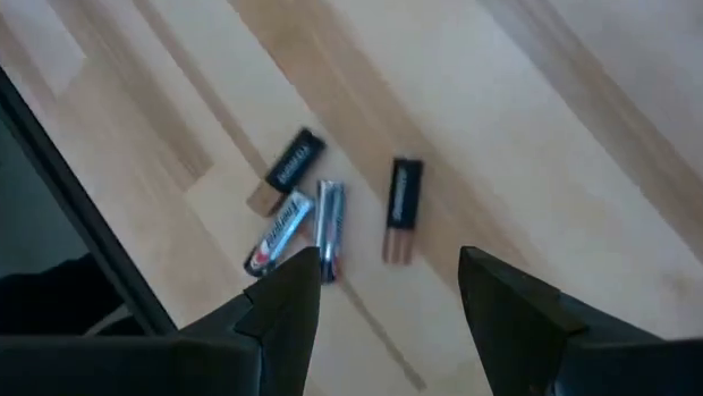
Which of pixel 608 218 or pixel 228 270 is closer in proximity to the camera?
pixel 608 218

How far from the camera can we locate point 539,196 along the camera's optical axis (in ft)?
0.536

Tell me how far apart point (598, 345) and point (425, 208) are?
123mm

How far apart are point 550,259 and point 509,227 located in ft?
0.073

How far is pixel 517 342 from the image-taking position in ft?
0.242

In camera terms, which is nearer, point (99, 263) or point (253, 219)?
point (253, 219)

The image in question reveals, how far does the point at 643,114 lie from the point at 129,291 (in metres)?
0.277

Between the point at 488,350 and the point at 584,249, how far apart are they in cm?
10.1

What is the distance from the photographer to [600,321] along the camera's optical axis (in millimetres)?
63

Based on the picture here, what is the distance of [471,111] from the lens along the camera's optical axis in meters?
0.168

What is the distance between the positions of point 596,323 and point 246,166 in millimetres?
171

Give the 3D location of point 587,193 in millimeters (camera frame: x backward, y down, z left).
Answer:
(-159, -2, -102)

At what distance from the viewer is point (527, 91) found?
6.39 inches

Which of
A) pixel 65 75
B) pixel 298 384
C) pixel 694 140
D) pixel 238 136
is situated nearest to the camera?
pixel 298 384

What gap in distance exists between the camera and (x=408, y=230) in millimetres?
169

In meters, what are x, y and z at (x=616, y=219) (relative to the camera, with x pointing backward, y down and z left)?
(-0.156, 0.009, -0.113)

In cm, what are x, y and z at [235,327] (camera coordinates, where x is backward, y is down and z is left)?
(-6.2, 2.2, 2.0)

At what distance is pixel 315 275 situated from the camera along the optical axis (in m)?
0.095

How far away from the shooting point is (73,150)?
225mm

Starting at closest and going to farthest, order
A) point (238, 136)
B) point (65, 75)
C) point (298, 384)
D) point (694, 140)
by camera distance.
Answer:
1. point (298, 384)
2. point (694, 140)
3. point (238, 136)
4. point (65, 75)

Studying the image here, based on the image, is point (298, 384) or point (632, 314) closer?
point (298, 384)

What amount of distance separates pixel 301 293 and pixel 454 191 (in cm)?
10.9

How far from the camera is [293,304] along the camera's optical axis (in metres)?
0.078
